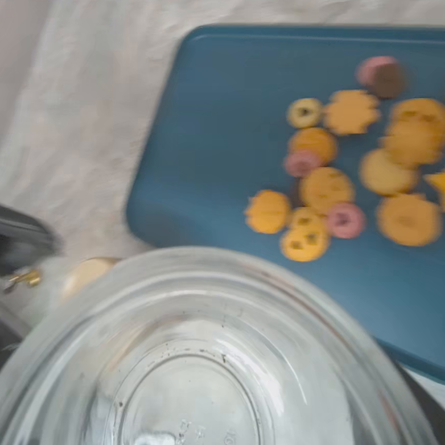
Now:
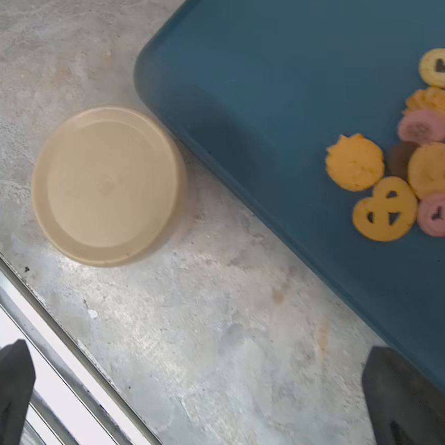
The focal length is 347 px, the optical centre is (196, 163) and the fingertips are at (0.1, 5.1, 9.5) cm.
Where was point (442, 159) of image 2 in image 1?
[324, 178]
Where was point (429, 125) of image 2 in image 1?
[304, 160]
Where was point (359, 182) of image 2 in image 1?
[275, 224]
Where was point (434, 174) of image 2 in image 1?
[325, 192]
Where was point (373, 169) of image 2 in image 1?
[280, 211]
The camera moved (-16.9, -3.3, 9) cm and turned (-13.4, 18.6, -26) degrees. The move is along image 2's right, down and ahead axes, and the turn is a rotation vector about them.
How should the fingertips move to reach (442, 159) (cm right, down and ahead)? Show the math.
Match in image 1: (324, 178)
Lens distortion: small
Without the rotation = (324, 178) rotated by (13.4, -18.6, 26) degrees = (209, 127)
Parallax in x = 209 - 442 = -233 px
Pixels from centre = 209 - 196 = 13 px
Depth = (focal length · move right - pixels from centre · move ahead) / parallax = (347 · (-16.9) - 13 · 9) / (-233) = (-5864.3 - 117) / (-233) = -5981.3 / (-233) = 25.7 cm
Right of the camera = (x - centre x) · depth / focal length = (442 - 196) · 25.7 / 347 = 18.2 cm
Down from the camera = (y - centre y) · depth / focal length = (159 - 163) · 25.7 / 347 = -0.3 cm
Offset = (right, down, depth) - fingertips = (18.2, -0.3, 25.7) - (0.1, 5.1, 9.5) = (18.1, -5.4, 16.2) cm
Is that point where the fingertips would close? no
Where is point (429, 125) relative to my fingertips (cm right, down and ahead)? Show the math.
Match in image 1: (304, 160)
Lens distortion: small
Without the rotation = (304, 160) rotated by (13.4, -18.6, 26) degrees = (201, 103)
Parallax in x = 201 - 429 = -228 px
Pixels from centre = 201 - 196 = 5 px
Depth = (focal length · move right - pixels from centre · move ahead) / parallax = (347 · (-16.9) - 5 · 9) / (-228) = (-5864.3 - 45) / (-228) = -5909.3 / (-228) = 25.9 cm
Right of the camera ≈ 17.5 cm
Down from the camera ≈ -2.7 cm
Offset = (right, down, depth) - fingertips = (17.5, -2.7, 25.9) - (0.1, 5.1, 9.5) = (17.4, -7.8, 16.4) cm
Is that point where the fingertips would close? no
